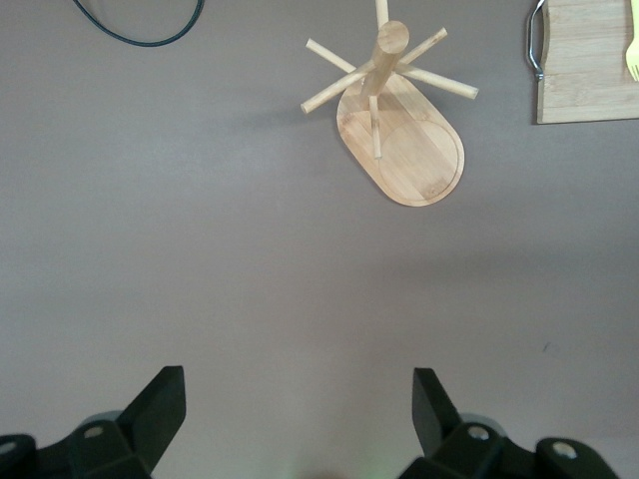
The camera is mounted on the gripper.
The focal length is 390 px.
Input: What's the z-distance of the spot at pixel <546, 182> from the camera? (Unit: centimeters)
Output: 58.9 cm
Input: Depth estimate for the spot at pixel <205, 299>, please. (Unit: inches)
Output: 25.4 in
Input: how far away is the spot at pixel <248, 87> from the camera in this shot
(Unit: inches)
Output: 22.9 in
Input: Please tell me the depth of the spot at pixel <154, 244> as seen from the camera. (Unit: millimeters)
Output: 631 mm
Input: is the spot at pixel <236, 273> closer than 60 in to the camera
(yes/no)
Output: Yes
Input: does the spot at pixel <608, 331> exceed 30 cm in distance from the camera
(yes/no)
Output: Yes
